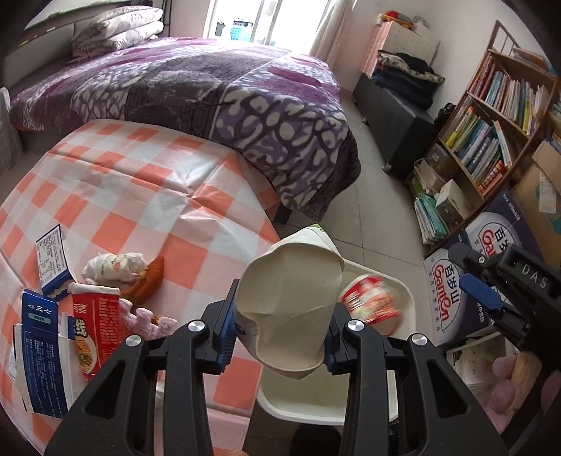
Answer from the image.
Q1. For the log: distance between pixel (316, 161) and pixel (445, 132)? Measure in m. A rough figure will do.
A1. 0.86 metres.

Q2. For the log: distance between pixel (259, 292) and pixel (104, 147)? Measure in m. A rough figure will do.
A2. 0.45 metres.

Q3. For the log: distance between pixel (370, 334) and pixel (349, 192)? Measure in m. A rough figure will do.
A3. 0.86 metres.

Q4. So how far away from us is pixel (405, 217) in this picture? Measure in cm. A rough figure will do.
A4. 88 centimetres.

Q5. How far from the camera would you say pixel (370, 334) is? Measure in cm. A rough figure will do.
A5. 7 centimetres.

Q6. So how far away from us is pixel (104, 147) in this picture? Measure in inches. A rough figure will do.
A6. 12 inches.

